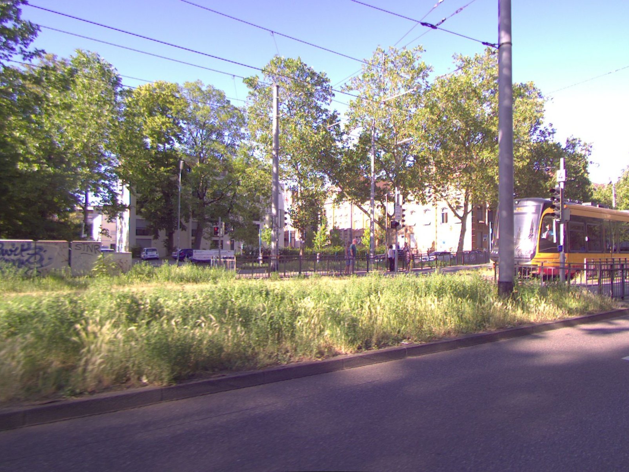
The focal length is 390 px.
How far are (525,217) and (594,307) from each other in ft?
37.0

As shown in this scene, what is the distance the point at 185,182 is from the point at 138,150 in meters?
28.1

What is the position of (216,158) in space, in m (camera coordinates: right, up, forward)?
(-12.97, 9.85, 51.70)

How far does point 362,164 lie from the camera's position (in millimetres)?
41322

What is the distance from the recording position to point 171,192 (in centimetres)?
5439

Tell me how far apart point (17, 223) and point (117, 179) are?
15.3m

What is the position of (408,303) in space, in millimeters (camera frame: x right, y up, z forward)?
(1501, -1023, 6084)

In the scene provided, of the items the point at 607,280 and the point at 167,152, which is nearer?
the point at 607,280

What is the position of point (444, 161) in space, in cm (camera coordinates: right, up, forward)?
(1536, 843, 4522)

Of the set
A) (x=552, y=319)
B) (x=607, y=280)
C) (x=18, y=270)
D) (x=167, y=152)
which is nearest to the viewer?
(x=552, y=319)

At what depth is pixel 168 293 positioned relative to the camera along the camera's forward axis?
541cm

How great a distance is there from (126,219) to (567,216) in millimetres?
57064

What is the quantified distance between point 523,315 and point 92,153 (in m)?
25.1

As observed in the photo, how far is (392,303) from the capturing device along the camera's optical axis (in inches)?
240

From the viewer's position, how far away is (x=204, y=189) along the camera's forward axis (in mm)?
50729

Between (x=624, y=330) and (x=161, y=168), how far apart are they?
178 ft

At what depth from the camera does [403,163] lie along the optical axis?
118 ft

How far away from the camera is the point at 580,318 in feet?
24.5

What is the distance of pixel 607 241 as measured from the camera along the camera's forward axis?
724 inches

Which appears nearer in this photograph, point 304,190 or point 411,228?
point 304,190

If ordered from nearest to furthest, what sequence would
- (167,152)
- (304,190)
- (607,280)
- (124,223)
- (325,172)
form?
(607,280) < (304,190) < (325,172) < (167,152) < (124,223)

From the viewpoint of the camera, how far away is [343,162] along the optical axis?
41491mm

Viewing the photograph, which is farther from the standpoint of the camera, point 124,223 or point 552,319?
point 124,223
